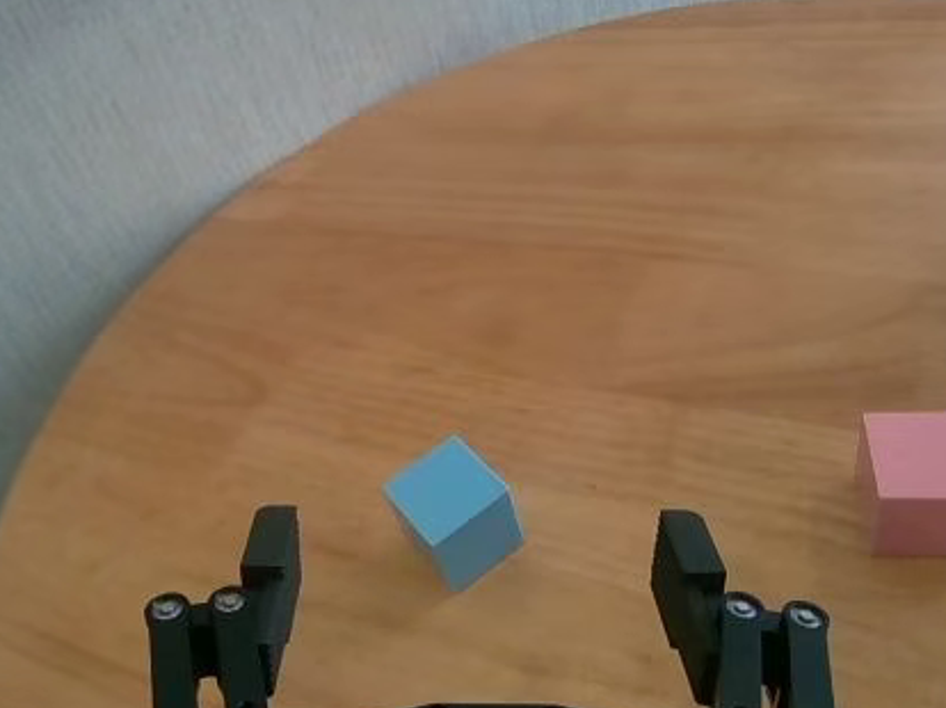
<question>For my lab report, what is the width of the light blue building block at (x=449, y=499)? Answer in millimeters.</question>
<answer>About 32 mm across.</answer>
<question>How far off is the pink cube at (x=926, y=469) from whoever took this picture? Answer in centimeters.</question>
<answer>Close to 24.7 cm.</answer>
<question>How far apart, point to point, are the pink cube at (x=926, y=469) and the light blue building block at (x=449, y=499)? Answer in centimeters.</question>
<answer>Best guess: 13.6 cm.</answer>
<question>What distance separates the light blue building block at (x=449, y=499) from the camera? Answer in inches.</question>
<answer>Roughly 11.0 in from the viewpoint.</answer>
